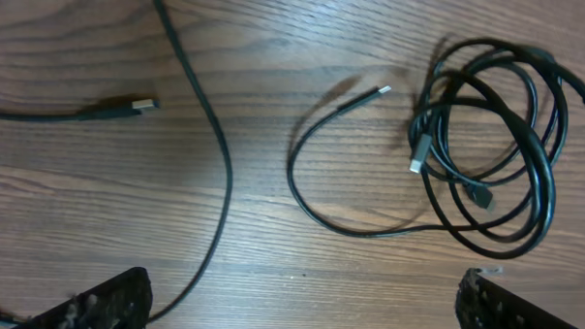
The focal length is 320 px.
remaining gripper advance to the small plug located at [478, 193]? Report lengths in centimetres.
approx. 18.5 centimetres
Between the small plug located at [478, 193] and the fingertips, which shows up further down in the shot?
the fingertips
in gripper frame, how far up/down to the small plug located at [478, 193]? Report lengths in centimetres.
down by 7.1 centimetres
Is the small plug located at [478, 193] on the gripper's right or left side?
right
